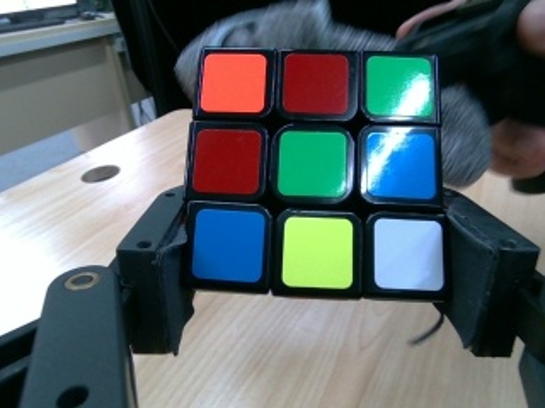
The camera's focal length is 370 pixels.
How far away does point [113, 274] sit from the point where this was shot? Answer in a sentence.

From the viewpoint of this photo, point [113, 274] is 74 mm away.

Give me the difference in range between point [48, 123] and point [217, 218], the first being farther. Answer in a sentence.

Relative to the camera, point [48, 123] is deeper than point [217, 218] by 1469 mm.

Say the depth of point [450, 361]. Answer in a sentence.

The depth of point [450, 361] is 225 mm.

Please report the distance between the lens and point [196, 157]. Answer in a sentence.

Point [196, 157] has a depth from the camera of 91 mm.

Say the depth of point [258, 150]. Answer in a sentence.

From the look of it, point [258, 150] is 91 mm from the camera.

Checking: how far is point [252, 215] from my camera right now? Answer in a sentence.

The scene depth at point [252, 215] is 87 mm.

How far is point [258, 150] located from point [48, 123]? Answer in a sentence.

The Euclidean distance from point [258, 150] to point [48, 123] measures 1779 mm.

